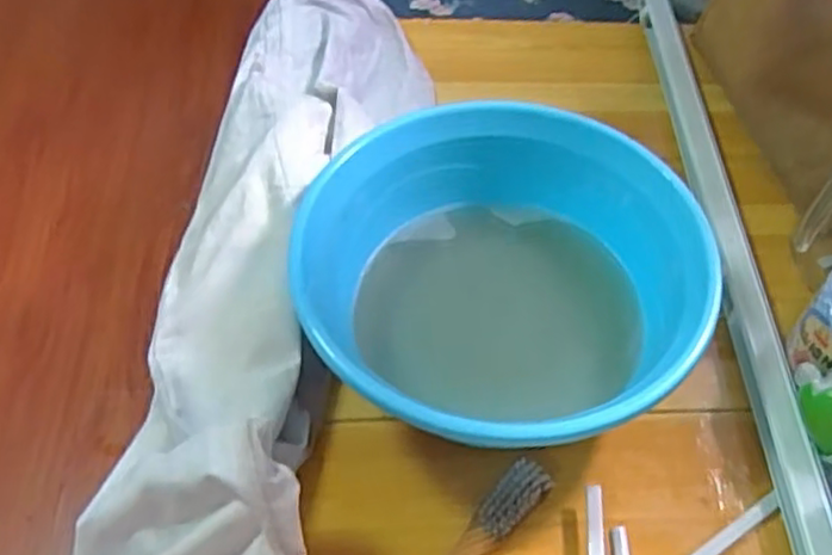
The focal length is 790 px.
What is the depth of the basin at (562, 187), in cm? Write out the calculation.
Endpoints: (287, 279), (723, 282)
Actual size: about 40.1 cm
Size in the image = sqrt((723 - 287)^2 + (282 - 279)^2) = 436 px
Depth = focal length * actual size / size in the image = 790 * 40.1 / 436 = 72.7 cm
